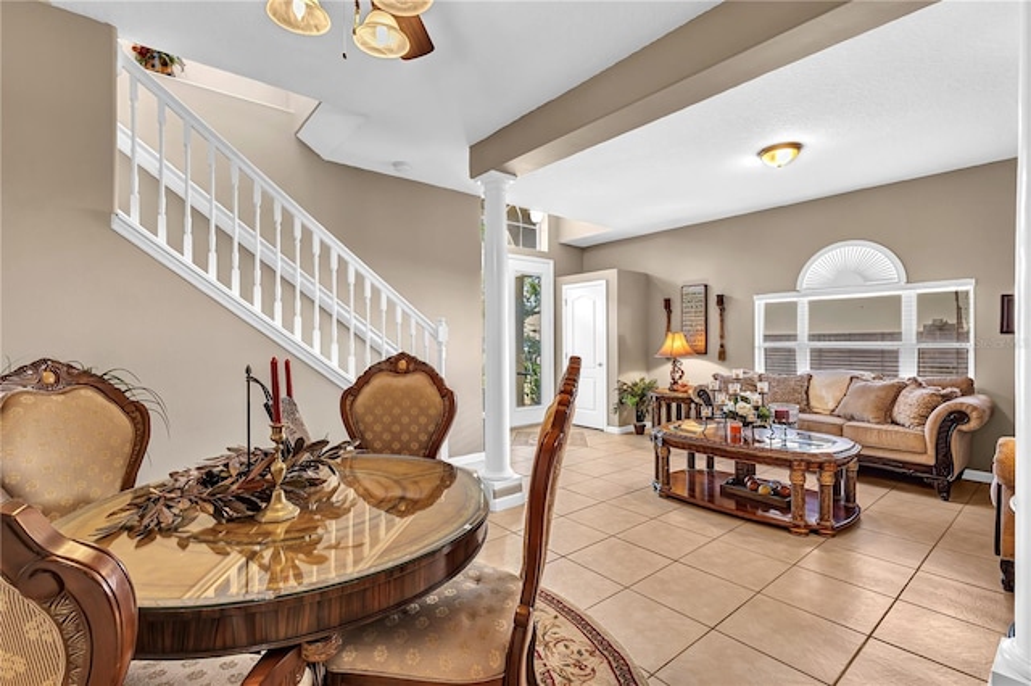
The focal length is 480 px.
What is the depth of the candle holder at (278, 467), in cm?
132.4
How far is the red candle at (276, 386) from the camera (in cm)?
134.1
